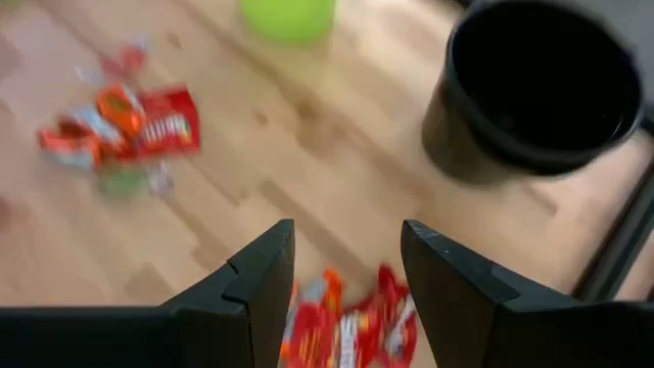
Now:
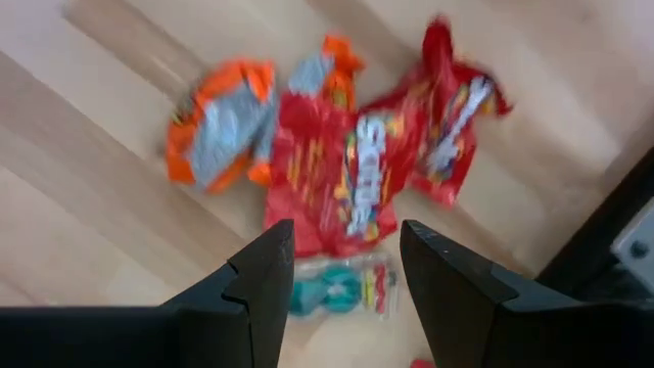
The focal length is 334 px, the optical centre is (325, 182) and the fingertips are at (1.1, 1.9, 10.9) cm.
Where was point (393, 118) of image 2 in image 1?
[363, 316]
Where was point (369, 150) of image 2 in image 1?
[348, 336]
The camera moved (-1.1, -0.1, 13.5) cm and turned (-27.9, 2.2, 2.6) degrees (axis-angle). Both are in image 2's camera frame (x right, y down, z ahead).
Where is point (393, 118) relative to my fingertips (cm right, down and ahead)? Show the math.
Same point in image 1: (363, 316)
Lens distortion: small
Corrected for the turn = (363, 316) rotated by (27.9, -2.2, -2.6) degrees = (350, 145)
Shift in x = 350 - 393 = -43 px
Pixels from centre = 350 - 325 = 25 px
Depth = (focal length * move right - pixels from centre * move ahead) / shift = (334 * (-1.1) - 25 * 13.5) / (-43) = (-367.4 - 337.5) / (-43) = -704.9 / (-43) = 16.4 cm
Right of the camera = (x - centre x) * depth / focal length = (393 - 325) * 16.4 / 334 = 3.3 cm
Down from the camera = (y - centre y) * depth / focal length = (118 - 182) * 16.4 / 334 = -3.1 cm
Offset = (right, down, depth) - fingertips = (3.3, -3.1, 16.4) - (1.1, 1.9, 10.9) = (2.2, -5.0, 5.5) cm
Between the fingers? no
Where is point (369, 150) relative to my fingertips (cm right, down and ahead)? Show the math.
Same point in image 1: (348, 336)
Lens distortion: small
Corrected for the turn = (348, 336) rotated by (27.9, -2.2, -2.6) degrees = (336, 163)
Shift in x = 336 - 369 = -33 px
Pixels from centre = 336 - 325 = 11 px
Depth = (focal length * move right - pixels from centre * move ahead) / shift = (334 * (-1.1) - 11 * 13.5) / (-33) = (-367.4 - 148.5) / (-33) = -515.9 / (-33) = 15.6 cm
Right of the camera = (x - centre x) * depth / focal length = (369 - 325) * 15.6 / 334 = 2.1 cm
Down from the camera = (y - centre y) * depth / focal length = (150 - 182) * 15.6 / 334 = -1.5 cm
Offset = (right, down, depth) - fingertips = (2.1, -1.5, 15.6) - (1.1, 1.9, 10.9) = (1.0, -3.4, 4.7) cm
Between the fingers? no
